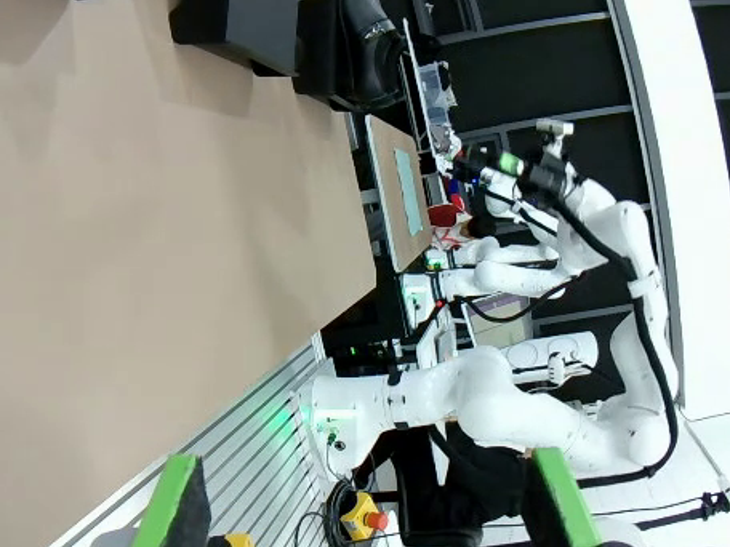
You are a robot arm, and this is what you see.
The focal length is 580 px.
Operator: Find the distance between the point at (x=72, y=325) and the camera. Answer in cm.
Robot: 37 cm
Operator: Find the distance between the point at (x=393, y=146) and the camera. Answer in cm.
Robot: 239 cm
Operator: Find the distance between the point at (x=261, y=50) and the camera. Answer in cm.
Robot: 64 cm
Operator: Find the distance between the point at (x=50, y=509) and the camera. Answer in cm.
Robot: 30 cm
